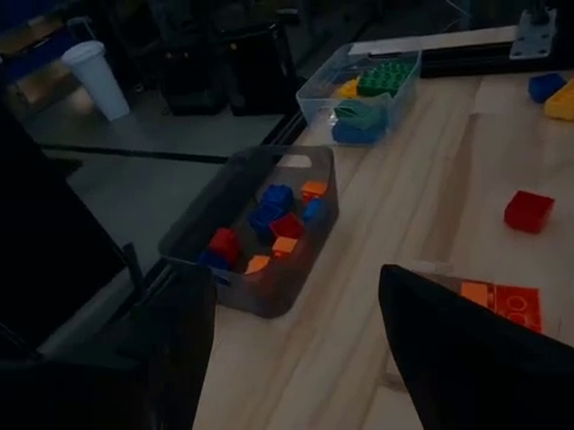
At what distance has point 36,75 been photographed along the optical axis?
3519 millimetres

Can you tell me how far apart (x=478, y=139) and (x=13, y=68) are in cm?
414.7

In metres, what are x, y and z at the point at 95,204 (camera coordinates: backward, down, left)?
(-2.350, -0.063, 1.197)

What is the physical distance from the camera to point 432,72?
0.670 meters

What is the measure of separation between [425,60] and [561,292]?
49.3cm

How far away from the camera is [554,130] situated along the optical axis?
0.484 metres

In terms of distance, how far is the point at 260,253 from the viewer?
1.513 ft

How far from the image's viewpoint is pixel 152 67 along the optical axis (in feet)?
9.584

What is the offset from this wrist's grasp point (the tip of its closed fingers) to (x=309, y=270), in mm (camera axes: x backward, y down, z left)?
(-308, 40, -19)

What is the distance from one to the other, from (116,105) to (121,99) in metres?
0.071

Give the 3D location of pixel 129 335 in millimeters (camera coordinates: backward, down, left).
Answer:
(-64, 20, 27)

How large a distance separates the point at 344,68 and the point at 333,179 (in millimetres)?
362

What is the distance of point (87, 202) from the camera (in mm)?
2405

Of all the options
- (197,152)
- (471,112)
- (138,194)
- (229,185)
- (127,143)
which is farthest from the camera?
(127,143)

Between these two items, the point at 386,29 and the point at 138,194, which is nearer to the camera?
the point at 138,194

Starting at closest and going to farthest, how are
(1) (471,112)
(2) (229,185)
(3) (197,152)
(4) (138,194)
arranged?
(2) (229,185)
(1) (471,112)
(4) (138,194)
(3) (197,152)

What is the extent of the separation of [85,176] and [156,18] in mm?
1571

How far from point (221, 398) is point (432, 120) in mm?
468

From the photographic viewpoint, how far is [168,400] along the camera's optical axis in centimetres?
6.7

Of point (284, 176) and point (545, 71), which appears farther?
point (545, 71)

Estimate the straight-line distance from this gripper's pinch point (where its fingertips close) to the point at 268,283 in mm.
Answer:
249

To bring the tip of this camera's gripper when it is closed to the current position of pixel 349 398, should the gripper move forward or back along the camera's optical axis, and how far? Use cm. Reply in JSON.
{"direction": "forward", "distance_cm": 20.3}

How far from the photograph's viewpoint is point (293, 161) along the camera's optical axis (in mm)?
483

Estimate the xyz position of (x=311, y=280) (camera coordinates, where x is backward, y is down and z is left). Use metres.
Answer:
(-0.414, 0.069, -0.026)

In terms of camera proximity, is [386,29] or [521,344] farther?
[386,29]

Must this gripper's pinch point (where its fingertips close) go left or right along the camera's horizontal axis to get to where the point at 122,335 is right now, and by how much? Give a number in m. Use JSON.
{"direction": "left", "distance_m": 0.032}

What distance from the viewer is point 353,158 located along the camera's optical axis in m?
0.559
